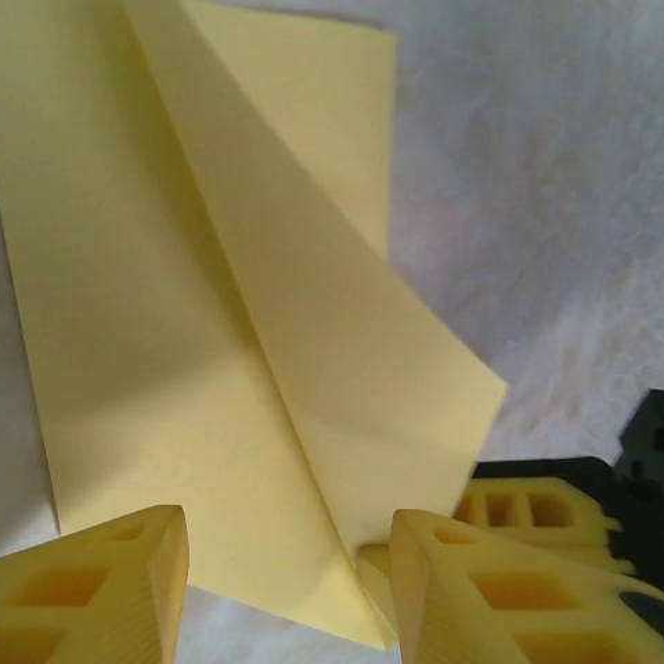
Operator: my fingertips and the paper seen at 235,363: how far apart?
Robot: About 4.3 centimeters straight-line.
